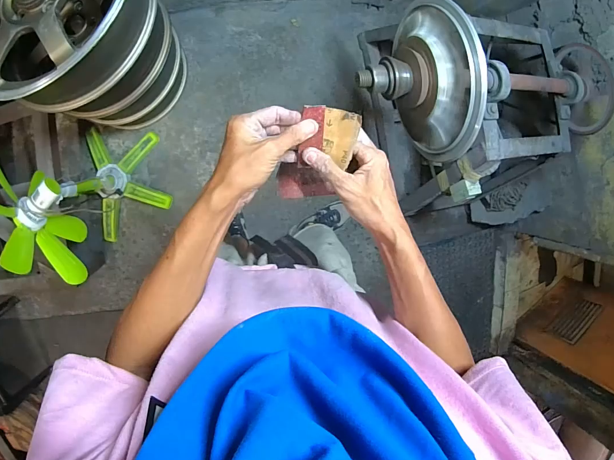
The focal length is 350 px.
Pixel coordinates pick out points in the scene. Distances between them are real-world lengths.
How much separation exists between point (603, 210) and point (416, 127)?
0.900 metres

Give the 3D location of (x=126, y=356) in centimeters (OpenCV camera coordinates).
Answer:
(-18.9, 13.8, 32.5)

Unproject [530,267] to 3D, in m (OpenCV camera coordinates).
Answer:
(1.247, 0.224, 1.672)

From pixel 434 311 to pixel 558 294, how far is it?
183.5 cm

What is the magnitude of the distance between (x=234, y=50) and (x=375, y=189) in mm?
1103

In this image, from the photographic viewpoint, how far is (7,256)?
0.535m

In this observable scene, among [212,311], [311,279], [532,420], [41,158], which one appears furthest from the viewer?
[41,158]

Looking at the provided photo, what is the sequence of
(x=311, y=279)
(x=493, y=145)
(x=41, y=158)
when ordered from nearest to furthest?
(x=311, y=279), (x=493, y=145), (x=41, y=158)

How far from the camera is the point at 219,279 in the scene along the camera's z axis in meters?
0.447

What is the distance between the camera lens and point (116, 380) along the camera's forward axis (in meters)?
0.272

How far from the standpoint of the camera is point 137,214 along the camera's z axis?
125.9cm

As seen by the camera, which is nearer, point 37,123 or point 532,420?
point 532,420

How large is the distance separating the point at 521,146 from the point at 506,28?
0.343 meters

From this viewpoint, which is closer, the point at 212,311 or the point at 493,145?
the point at 212,311

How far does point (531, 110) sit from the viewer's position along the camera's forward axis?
1.156 metres

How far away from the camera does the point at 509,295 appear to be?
157.8 cm

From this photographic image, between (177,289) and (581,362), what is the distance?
165.2 cm

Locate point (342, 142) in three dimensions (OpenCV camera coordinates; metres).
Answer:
(0.042, -0.101, 0.405)

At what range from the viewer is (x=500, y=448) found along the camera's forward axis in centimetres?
19.4

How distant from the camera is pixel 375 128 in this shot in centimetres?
139.8

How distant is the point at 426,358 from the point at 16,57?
0.995 meters

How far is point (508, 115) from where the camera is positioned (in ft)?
4.321
